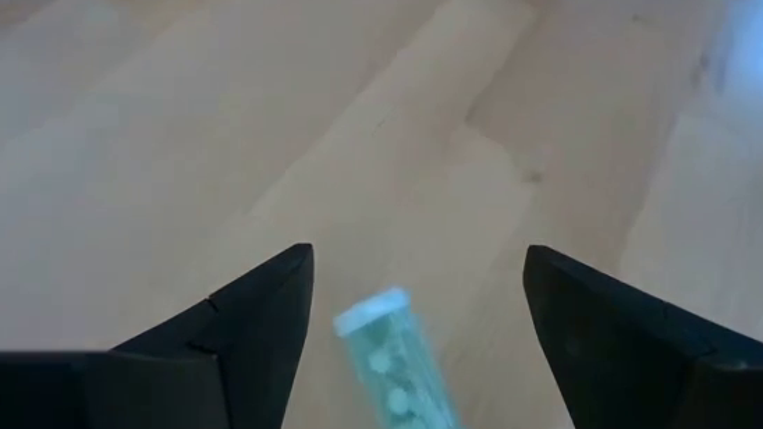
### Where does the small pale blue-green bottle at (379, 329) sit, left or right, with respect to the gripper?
I'm going with left.

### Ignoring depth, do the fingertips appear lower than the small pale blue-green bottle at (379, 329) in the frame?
No.

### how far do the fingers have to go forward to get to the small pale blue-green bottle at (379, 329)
Approximately 42 mm.

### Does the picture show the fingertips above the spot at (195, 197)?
No.

